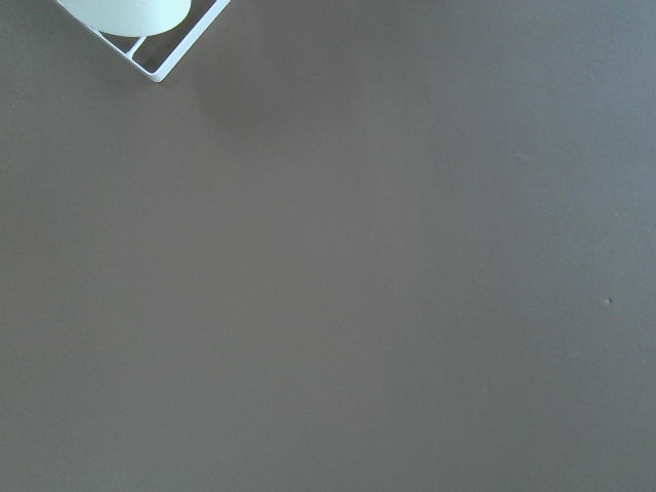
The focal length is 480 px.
- Guess how far point (94, 259) is from the lens. (in centimetres) Leave out the unit.
= 36.9
- Let me know the depth of point (105, 175). (in centimetres) Leave out the unit.
= 37.3
- How far into the scene is point (176, 337), counting from the camera? (in centimetres) Leave out the unit.
= 37.1
- Is point (384, 125) in excess of 30 centimeters from the lens? True or false?
= True.
